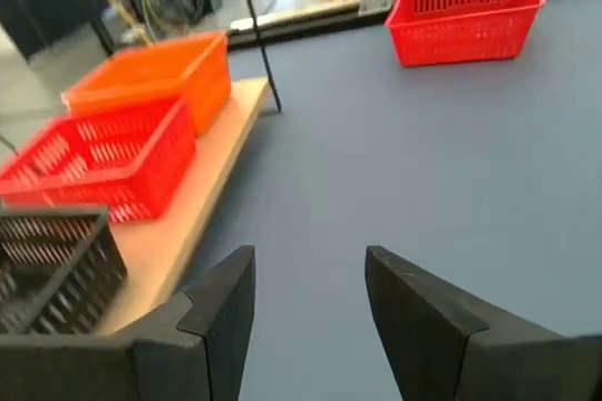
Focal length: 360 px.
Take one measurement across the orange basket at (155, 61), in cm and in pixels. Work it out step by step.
Actual size ≈ 16.7 cm
Opposite edges: (62, 97), (230, 81)
Apparent size = √((230 - 62)² + (97 - 81)²) = 169 px
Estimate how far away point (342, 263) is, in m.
0.259
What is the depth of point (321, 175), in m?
0.338
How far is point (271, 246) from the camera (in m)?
0.290
